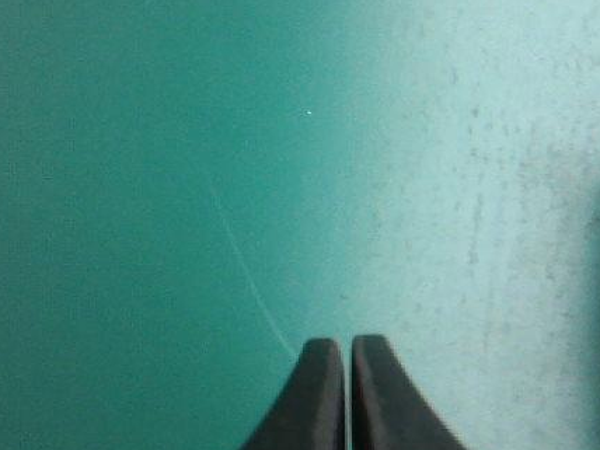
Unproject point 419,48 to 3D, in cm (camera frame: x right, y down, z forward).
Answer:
(5.8, -8.6, 33.2)

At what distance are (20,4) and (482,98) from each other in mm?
227

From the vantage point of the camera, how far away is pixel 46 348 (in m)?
0.30

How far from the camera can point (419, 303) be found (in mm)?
302

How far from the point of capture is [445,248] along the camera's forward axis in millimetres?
309

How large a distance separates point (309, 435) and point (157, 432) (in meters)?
0.23

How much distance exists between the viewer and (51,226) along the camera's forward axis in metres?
0.32

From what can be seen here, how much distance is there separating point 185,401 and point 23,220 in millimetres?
109

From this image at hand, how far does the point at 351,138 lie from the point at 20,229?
15.4 cm

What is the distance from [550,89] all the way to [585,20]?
0.04 m

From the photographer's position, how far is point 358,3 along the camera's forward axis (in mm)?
338

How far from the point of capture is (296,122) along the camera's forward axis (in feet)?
1.07

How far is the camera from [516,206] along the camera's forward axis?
0.31m

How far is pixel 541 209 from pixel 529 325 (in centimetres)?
5.4

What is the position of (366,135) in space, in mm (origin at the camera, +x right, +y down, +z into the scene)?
(31, -42, 323)

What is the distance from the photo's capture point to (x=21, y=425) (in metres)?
0.30

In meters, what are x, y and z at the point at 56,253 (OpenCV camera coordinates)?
(-0.107, 0.012, 0.315)

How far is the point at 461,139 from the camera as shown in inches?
12.63
